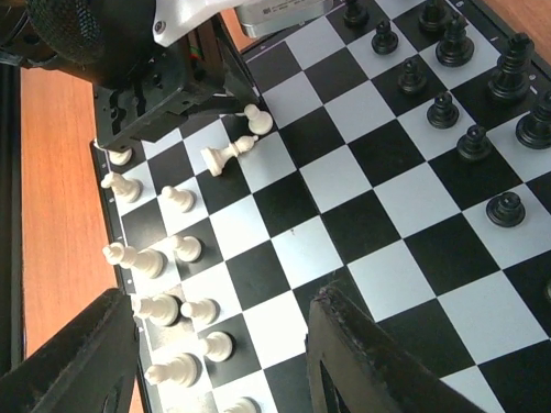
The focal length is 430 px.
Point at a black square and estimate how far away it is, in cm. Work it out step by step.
Position in the image: (361, 227)
Endpoints: (332, 241), (386, 214)
Apparent size = sqrt((386 - 332)^2 + (241 - 214)^2) = 60 px
Real size ≈ 3.2 cm
Distance = focal length * real size / apparent size = 430 * 3.2 / 60 = 22.9 cm
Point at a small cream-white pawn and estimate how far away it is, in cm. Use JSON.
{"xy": [179, 370], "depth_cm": 23.6}
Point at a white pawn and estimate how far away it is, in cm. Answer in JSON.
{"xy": [147, 263], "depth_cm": 27.0}
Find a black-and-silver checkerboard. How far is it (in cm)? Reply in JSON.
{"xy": [359, 197], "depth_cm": 24.1}
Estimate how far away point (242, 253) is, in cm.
25.8
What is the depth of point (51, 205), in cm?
36.5
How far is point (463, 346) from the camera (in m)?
0.195
